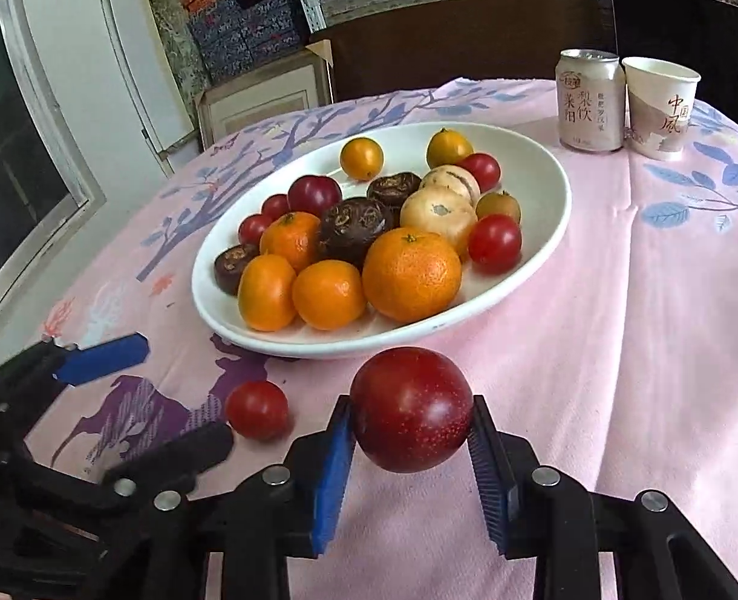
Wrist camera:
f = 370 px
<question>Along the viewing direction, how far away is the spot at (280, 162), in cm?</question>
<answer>43.9cm.</answer>
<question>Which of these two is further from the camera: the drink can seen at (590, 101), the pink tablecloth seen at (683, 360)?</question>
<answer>The drink can.</answer>
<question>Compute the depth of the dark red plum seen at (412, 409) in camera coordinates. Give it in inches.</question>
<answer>4.0in.</answer>
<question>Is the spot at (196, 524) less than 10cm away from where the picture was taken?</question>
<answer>Yes.</answer>
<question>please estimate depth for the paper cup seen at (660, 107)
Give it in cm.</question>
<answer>20.0cm.</answer>
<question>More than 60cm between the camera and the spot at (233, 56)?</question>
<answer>Yes.</answer>
